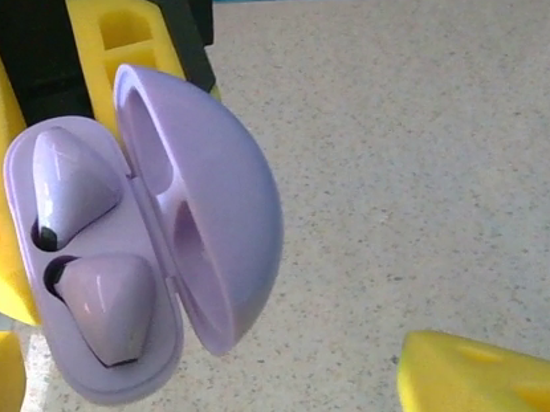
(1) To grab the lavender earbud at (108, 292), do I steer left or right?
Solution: left
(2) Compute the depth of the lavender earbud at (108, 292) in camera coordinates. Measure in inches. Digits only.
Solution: 3.0
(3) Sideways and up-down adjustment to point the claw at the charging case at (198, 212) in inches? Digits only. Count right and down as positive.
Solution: (-0.1, -1.4)
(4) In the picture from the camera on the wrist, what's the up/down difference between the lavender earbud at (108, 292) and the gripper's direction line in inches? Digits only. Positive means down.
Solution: -0.9
